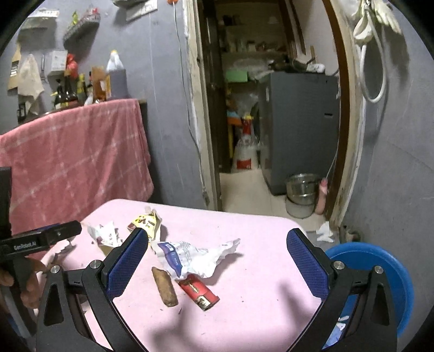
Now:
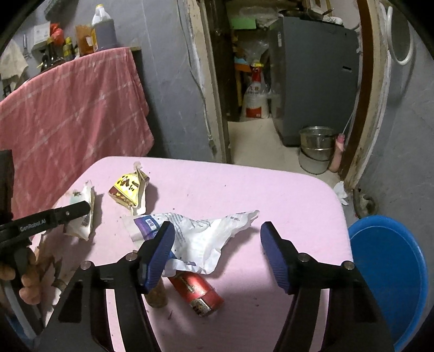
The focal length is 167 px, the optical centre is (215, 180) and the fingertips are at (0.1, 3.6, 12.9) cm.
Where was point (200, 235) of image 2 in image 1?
[201, 257]
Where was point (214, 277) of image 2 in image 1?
[211, 284]
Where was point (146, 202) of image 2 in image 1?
[160, 236]
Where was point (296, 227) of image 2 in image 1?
[272, 251]
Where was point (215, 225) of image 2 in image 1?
[211, 251]
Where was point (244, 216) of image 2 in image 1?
[231, 242]
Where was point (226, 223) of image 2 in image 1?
[219, 249]
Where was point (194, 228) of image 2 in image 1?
[197, 252]
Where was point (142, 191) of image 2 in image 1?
[157, 228]
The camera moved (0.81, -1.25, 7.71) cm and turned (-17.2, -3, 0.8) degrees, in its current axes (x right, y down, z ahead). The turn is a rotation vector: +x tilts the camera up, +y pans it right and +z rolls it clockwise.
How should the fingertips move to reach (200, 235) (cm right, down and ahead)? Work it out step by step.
In image 1: (201, 257)
Lens distortion: too large to triangulate
Depth: about 12.7 cm
Right of the camera = (x - centre x) * depth / focal length = (200 - 215) * 12.7 / 167 = -1.1 cm
Down from the camera = (y - centre y) * depth / focal length = (235 - 180) * 12.7 / 167 = 4.2 cm
From the fingertips = (right, down, depth) - fingertips = (-1.1, 4.2, 12.7) - (0.1, 3.6, 12.9) = (-1.2, 0.6, -0.2) cm
Between the fingers? yes
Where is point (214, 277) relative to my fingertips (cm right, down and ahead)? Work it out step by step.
In image 1: (211, 284)
Lens distortion: too large to triangulate
Depth: about 12.2 cm
Right of the camera: about -0.1 cm
Down from the camera: about 8.1 cm
From the fingertips = (right, down, depth) - fingertips = (-0.1, 8.1, 12.2) - (0.1, 3.6, 12.9) = (-0.2, 4.5, -0.7) cm
Between the fingers? no
